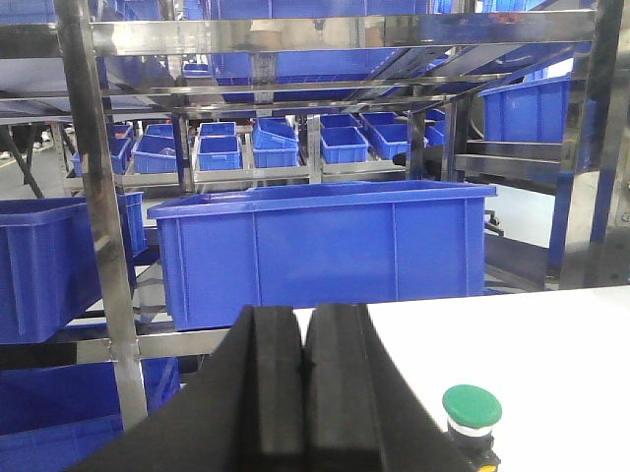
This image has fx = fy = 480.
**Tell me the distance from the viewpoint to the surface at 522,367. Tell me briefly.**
46.7 cm.

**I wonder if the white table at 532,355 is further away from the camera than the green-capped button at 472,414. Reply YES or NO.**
YES

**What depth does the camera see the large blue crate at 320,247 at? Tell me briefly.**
Looks like 65.3 cm.

